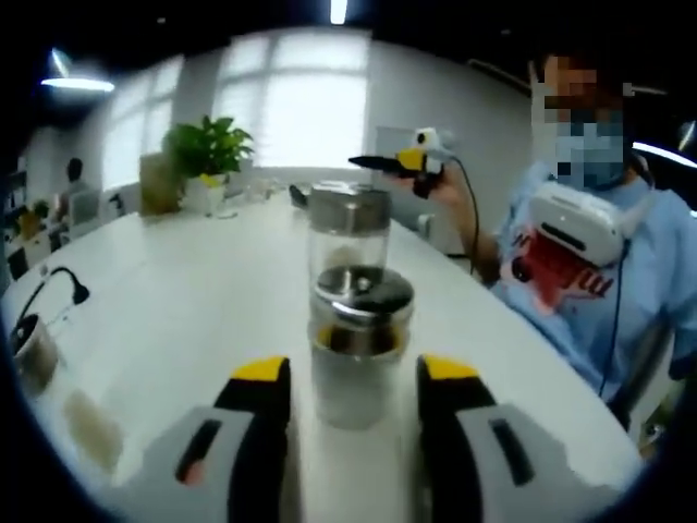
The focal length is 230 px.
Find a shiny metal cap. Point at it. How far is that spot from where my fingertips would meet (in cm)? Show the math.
Where the fingertips would meet: pixel (350, 346), depth ≈ 12.4 cm
Shiny metal cap: pixel (344, 207), depth ≈ 12.7 cm
Forward = object depth - fingertip depth = 12.7 - 12.4 = 0.3 cm
Right of the fingertips ≈ -0.3 cm
Down from the fingertips ≈ -8.0 cm
Distance = √(forward² + right² + down²) = √(0.3² + (-0.3)² + (-8.0)²) = 8.0 cm
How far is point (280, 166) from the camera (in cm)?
211.0
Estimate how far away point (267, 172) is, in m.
2.10
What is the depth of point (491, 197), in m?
2.39
